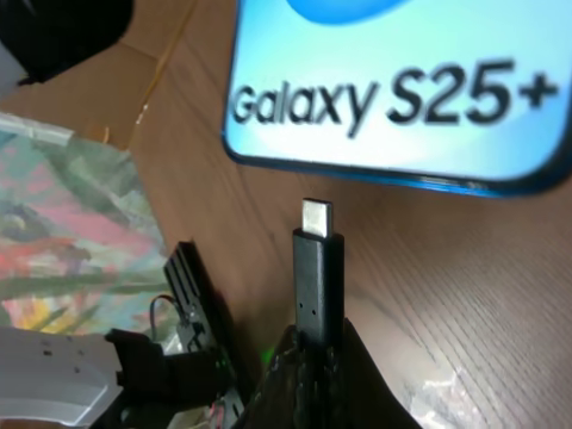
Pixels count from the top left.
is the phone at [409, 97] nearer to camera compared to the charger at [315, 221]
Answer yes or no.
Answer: Yes
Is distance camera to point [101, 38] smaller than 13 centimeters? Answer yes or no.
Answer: No
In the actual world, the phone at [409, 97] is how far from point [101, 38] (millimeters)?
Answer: 175 millimeters
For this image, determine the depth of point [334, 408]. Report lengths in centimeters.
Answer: 6 centimeters
